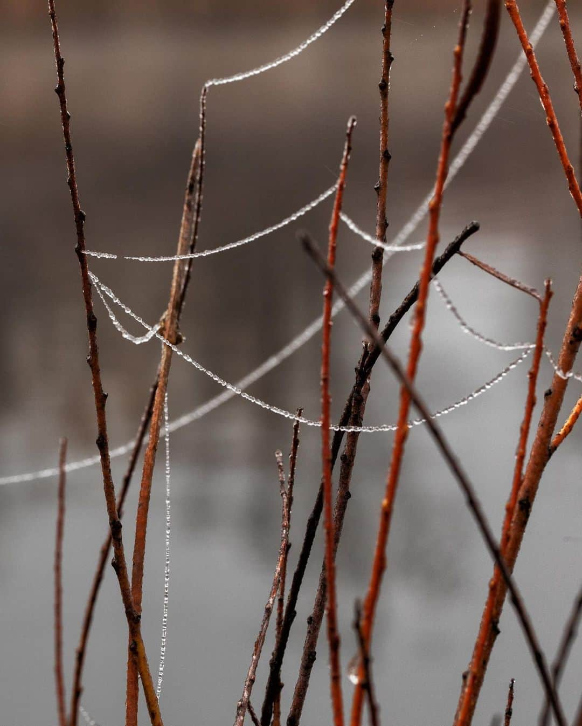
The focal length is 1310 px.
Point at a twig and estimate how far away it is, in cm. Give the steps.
Pixel: (412, 356)
Edges: (351, 721), (468, 0)
Size in the image = sqrt((468 - 351)^2 + (721 - 0)^2) = 730 px
Physical size ≈ 23.4 cm
Distance = focal length * physical size / size in the image = 1310 * 23.4 / 730 = 42.0 cm
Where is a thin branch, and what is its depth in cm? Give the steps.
Pixel: (502, 276)
Edges: (458, 253), (542, 298)
Size in the image = sqrt((542 - 458)^2 + (298 - 253)^2) = 95 px
Physical size ≈ 3.8 cm
Distance = focal length * physical size / size in the image = 1310 * 3.8 / 95 = 52.4 cm
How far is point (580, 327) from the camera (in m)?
0.53
